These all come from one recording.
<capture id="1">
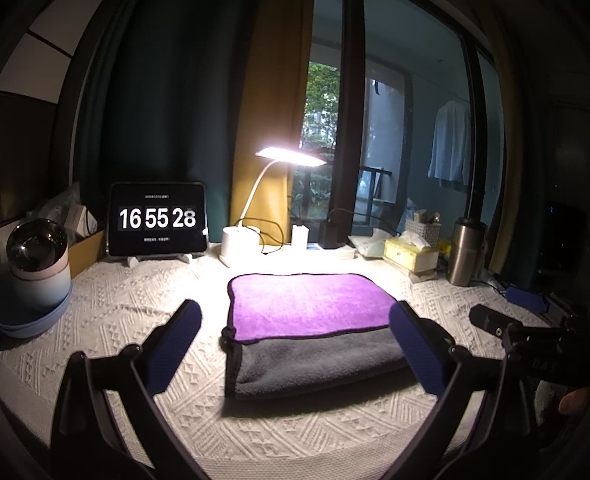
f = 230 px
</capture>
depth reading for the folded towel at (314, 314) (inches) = 13
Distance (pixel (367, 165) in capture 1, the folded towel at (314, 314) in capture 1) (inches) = 108
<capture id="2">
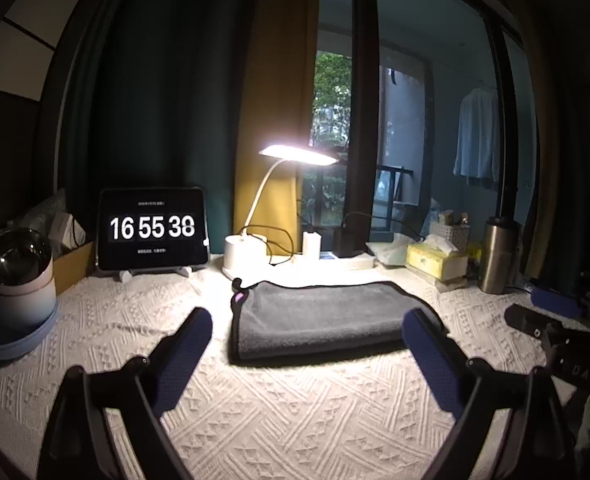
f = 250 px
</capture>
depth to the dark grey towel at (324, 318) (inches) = 14
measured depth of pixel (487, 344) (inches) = 10
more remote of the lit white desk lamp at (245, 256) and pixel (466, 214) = pixel (466, 214)
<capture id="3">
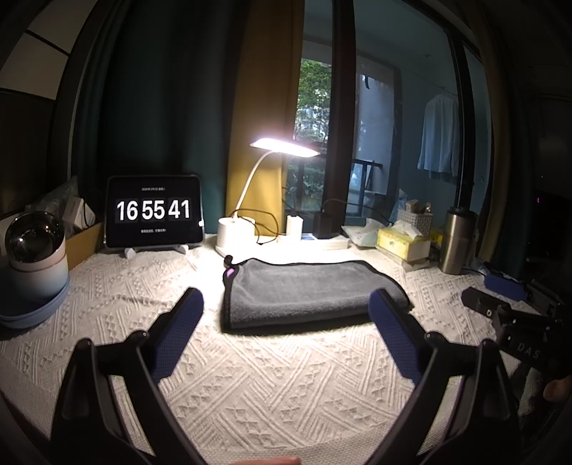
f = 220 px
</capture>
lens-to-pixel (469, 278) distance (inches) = 16
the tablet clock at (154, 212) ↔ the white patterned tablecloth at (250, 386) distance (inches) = 17
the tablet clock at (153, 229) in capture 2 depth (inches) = 18
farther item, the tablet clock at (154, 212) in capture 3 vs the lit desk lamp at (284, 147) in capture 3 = tablet clock
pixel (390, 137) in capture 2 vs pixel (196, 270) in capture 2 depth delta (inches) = 81
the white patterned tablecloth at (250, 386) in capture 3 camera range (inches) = 7
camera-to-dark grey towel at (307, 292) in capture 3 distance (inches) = 14
